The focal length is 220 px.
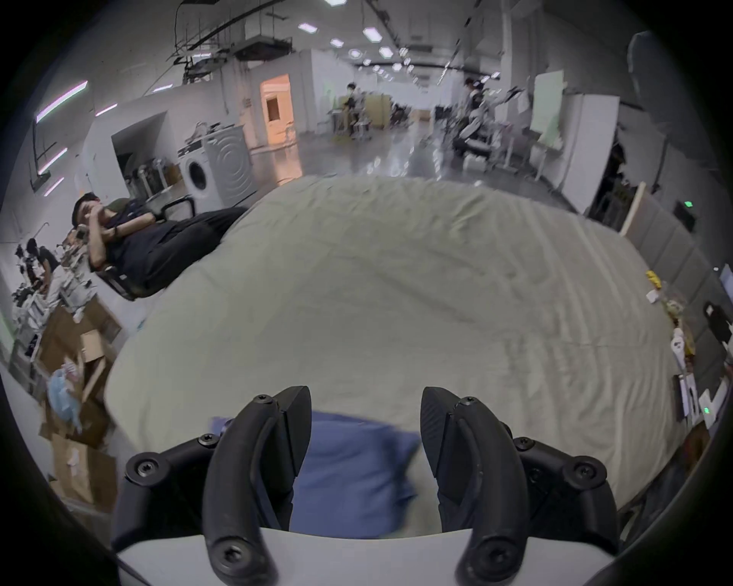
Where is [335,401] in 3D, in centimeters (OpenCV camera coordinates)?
(-4.5, 15.4, 28.4)

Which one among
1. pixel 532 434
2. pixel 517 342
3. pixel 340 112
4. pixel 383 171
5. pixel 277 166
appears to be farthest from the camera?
pixel 340 112

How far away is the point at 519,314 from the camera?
1.217ft

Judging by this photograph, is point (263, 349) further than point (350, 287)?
No

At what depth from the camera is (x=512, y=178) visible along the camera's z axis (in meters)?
2.639

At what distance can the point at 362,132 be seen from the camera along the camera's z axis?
4.283m

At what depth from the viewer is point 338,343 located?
1.153ft

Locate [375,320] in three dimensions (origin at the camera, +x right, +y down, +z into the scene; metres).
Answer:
(0.016, 0.047, 0.380)

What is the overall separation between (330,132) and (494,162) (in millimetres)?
4540

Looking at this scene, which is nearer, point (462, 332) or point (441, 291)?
point (462, 332)

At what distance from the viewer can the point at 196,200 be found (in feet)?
5.920

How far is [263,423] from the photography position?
6.7 cm

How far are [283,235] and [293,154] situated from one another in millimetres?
4592

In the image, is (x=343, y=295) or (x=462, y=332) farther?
(x=343, y=295)

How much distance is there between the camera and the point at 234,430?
0.059m

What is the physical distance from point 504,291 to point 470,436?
44.5 cm

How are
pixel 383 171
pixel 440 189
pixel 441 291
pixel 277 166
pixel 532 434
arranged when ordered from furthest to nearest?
pixel 277 166
pixel 383 171
pixel 440 189
pixel 441 291
pixel 532 434

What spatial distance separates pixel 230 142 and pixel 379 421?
252.7cm

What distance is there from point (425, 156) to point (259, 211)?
11.724ft

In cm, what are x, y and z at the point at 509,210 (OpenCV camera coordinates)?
(55.7, -32.7, 69.2)

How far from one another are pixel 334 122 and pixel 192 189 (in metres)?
5.037

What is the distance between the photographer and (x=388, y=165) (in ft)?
9.438

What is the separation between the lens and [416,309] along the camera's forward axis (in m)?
0.393
